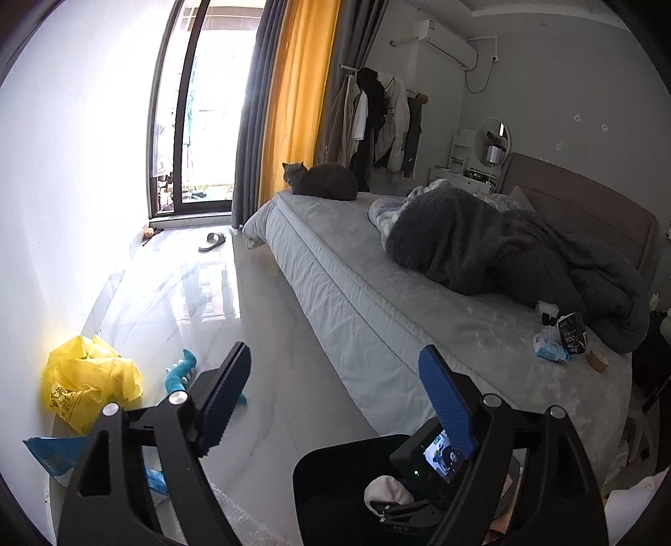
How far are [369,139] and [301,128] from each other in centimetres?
52.5

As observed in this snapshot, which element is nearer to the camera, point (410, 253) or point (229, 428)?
point (410, 253)

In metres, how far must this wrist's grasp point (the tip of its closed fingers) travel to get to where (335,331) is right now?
0.448

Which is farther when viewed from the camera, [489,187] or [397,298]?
[489,187]

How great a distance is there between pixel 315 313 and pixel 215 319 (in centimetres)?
51.9

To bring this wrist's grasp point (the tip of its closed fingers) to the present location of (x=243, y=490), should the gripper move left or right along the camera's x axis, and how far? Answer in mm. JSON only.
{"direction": "left", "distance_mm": 209}

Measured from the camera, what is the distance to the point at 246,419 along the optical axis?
0.610 m

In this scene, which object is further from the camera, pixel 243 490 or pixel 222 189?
pixel 222 189

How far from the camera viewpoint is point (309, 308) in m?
0.708

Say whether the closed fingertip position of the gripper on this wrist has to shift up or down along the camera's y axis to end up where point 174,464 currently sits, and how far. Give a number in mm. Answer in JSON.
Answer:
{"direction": "down", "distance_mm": 17}

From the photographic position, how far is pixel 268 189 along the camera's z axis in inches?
70.14

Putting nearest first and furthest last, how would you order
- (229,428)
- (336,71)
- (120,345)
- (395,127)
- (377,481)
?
(377,481), (229,428), (120,345), (336,71), (395,127)

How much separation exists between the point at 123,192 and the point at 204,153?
2.927ft

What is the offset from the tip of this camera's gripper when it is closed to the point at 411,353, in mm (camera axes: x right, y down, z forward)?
(124, 84, 251)

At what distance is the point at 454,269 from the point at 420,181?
2.388 m

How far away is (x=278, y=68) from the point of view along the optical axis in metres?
1.351

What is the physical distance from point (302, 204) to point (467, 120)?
2541mm

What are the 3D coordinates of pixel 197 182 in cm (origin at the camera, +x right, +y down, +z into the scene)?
(-117.2, -82.5, 190.6)

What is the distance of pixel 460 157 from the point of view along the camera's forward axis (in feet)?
7.746

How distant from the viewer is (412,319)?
404 millimetres

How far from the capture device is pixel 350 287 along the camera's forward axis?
1.805 ft

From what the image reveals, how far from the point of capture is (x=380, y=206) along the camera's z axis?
0.735 meters

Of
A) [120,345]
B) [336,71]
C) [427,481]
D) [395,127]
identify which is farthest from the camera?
[395,127]

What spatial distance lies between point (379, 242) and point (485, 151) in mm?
2397

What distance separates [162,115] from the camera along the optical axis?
142.9cm

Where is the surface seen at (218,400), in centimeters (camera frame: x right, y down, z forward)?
(-4.1, 4.4, 7.9)

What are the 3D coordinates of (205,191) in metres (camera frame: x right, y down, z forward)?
(-1.122, -0.762, 1.977)
